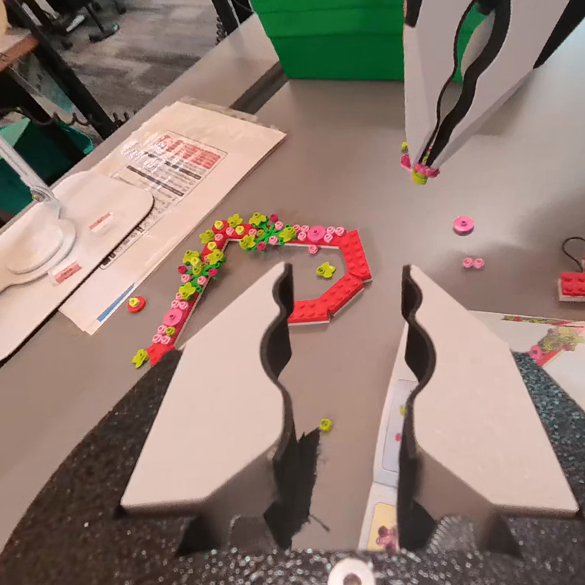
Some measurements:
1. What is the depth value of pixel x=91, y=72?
The camera is 3010 mm from pixel x=91, y=72.
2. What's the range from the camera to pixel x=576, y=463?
Close to 61 mm.
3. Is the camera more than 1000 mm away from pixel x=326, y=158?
No.
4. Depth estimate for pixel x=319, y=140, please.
428 mm or so.
